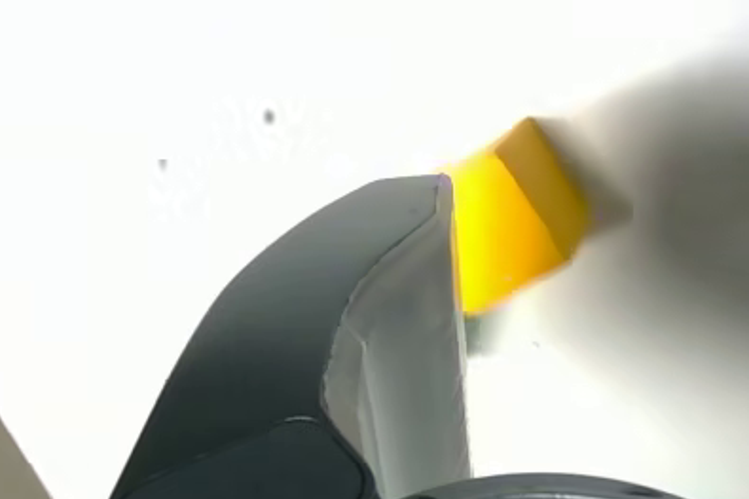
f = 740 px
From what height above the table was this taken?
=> ~23.2 cm
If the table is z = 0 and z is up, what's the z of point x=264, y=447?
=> ~18.5 cm
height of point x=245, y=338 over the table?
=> ~17.1 cm
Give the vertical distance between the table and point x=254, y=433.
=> ~18.3 cm
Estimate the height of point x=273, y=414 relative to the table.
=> ~18.1 cm
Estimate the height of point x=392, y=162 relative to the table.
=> ~0.0 cm
